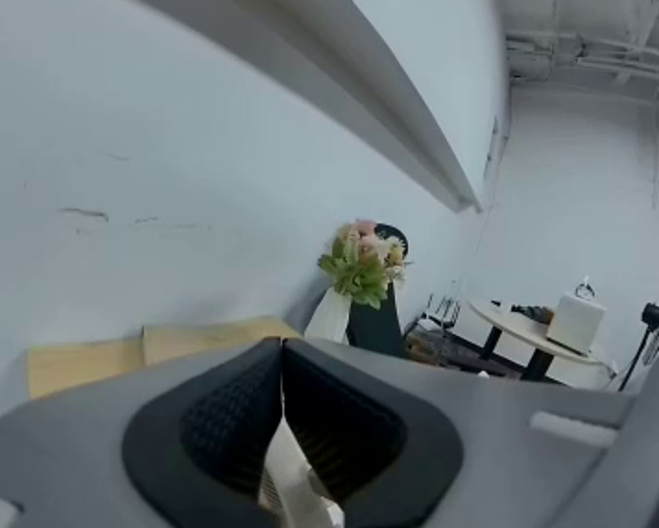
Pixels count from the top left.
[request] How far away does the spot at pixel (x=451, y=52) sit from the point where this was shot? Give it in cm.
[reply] It's 84.6 cm away.
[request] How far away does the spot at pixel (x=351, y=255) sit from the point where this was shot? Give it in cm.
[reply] It's 50.3 cm away.
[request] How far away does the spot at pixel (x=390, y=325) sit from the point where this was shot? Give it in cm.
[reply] It's 116.4 cm away.
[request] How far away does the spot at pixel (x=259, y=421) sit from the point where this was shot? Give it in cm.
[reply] It's 9.7 cm away.
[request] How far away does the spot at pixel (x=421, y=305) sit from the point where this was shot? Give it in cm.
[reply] It's 257.8 cm away.
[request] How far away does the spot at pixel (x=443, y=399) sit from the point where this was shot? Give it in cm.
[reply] It's 7.6 cm away.
